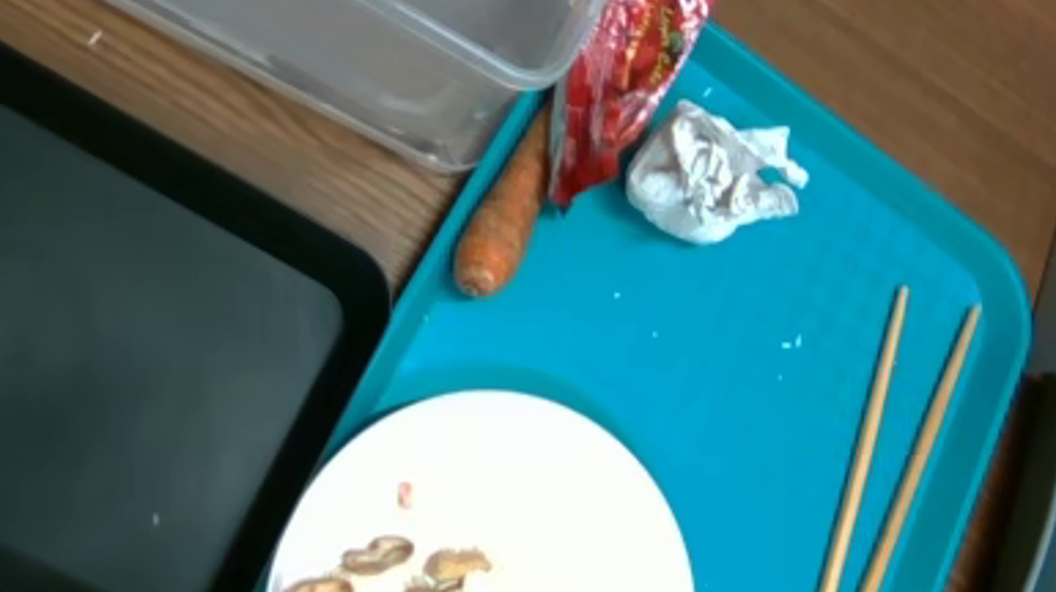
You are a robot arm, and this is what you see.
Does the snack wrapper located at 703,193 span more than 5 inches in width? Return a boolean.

False

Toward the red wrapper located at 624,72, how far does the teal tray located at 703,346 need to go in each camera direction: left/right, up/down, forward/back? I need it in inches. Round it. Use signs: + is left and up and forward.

2, 5, -1

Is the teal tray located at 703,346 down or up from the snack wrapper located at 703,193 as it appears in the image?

down

